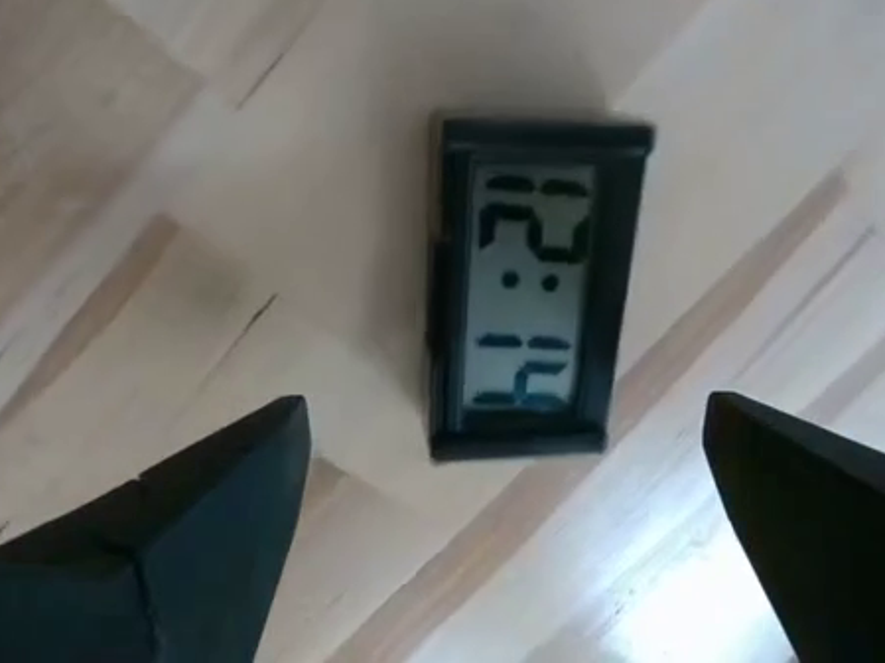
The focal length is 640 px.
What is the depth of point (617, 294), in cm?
11.3
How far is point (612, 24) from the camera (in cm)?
10.8
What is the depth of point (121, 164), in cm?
10.1
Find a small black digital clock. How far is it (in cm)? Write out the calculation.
Location: (531, 291)
Edges: (531, 455), (547, 122)
Size in the image = √((547 - 531)² + (455 - 122)²) = 333 px
Physical size ≈ 5.9 cm
Distance from the camera = focal length · physical size / size in the image = 640 · 5.9 / 333 = 11.3 cm
